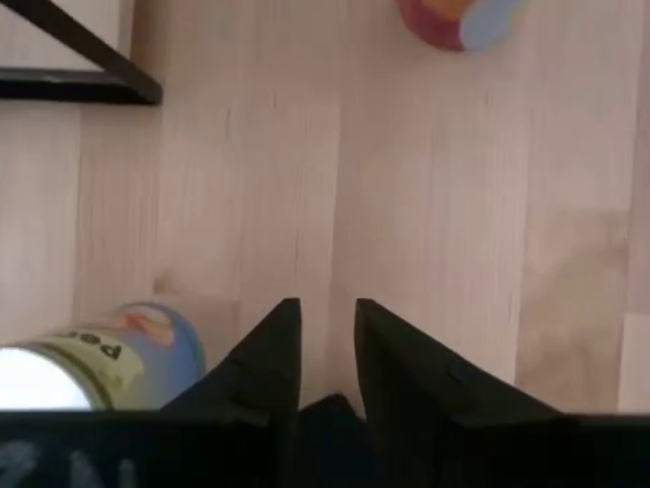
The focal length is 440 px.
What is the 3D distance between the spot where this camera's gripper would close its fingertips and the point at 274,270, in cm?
12.2

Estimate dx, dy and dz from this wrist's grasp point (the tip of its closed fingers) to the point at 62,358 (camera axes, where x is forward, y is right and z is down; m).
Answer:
(0.029, -0.088, 0.019)

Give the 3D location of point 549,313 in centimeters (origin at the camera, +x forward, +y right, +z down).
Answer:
(22.4, 10.9, 3.4)

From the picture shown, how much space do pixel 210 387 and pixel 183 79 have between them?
207 mm

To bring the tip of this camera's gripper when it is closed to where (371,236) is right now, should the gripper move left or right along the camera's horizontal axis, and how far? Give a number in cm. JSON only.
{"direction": "right", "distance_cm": 2.2}

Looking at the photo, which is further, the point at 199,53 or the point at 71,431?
the point at 199,53

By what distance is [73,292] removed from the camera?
0.232 meters

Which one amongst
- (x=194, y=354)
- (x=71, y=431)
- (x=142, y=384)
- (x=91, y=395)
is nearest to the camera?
(x=71, y=431)

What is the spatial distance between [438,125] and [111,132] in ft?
0.562

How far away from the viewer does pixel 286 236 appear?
0.228 m

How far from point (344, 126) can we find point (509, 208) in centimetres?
9.1

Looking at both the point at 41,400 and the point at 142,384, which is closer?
the point at 41,400

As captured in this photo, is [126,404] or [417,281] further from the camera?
[417,281]

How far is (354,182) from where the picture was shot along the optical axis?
22.6cm

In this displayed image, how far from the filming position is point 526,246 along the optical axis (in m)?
0.224

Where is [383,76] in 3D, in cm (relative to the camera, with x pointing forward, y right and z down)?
(22.5, 2.9, -8.4)

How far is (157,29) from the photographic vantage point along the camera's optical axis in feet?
0.749

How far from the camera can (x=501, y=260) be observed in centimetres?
22.5

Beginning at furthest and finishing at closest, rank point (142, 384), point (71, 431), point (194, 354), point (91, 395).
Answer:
point (194, 354), point (142, 384), point (91, 395), point (71, 431)

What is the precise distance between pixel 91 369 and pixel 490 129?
0.671ft

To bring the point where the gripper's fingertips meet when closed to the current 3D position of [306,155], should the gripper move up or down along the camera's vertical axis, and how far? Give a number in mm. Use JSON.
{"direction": "up", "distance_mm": 64}

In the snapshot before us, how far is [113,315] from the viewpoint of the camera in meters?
0.197

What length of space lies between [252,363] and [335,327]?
6.38 inches

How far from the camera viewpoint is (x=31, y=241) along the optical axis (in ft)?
0.763

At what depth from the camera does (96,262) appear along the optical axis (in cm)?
23.2

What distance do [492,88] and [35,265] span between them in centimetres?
25.8

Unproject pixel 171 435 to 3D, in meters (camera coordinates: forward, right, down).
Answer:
(0.033, -0.012, 0.015)
